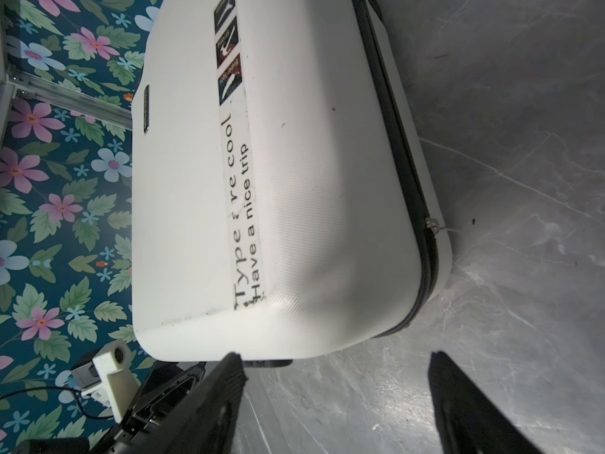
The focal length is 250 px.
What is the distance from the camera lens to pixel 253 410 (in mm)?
473

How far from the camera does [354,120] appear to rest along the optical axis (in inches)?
5.12

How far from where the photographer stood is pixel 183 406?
0.237 feet

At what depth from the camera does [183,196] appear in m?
0.20

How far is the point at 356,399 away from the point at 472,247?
22.7 cm

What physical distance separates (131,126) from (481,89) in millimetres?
892

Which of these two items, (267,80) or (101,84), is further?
(101,84)

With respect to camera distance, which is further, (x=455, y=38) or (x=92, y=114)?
(x=92, y=114)

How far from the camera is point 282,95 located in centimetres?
12.9

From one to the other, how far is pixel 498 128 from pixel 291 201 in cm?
24.3

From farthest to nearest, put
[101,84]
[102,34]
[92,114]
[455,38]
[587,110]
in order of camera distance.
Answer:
[92,114] > [101,84] > [102,34] > [455,38] > [587,110]

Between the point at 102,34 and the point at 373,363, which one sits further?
the point at 102,34

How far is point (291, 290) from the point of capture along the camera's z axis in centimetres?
11.6

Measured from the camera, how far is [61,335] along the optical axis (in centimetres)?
67.3

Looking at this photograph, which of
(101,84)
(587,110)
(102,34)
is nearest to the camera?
(587,110)

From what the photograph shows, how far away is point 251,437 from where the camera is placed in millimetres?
469

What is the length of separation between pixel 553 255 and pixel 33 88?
1.01 meters

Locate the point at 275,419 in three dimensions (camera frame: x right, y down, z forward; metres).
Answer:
(-0.040, 0.292, 0.430)

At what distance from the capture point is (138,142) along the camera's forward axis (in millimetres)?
307

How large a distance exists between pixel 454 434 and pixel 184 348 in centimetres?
18.6

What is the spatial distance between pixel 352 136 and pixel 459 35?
0.876ft

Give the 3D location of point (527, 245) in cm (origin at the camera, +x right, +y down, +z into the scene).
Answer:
(20.2, 1.6, 20.6)

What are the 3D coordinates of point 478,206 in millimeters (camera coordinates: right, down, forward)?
(179, -20, 238)
